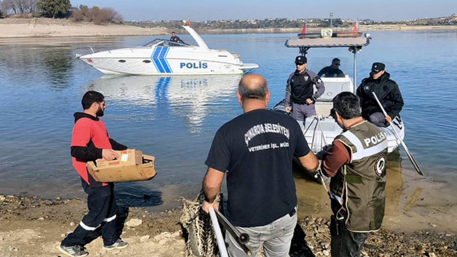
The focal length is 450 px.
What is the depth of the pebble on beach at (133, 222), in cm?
553.1
